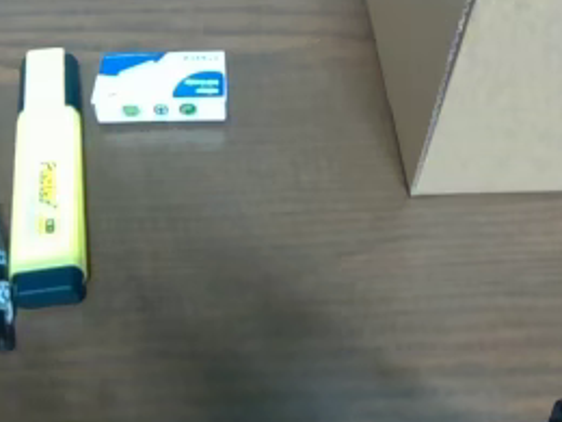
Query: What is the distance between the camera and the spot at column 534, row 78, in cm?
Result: Estimated at 21.4 centimetres.
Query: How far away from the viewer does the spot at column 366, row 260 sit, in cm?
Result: Its depth is about 24.9 centimetres.
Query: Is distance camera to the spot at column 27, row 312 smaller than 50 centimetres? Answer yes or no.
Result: yes
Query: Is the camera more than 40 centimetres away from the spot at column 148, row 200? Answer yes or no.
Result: no
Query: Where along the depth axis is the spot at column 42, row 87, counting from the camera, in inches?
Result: The depth is 10.6 inches.
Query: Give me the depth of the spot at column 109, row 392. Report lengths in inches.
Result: 8.5 inches from the camera.
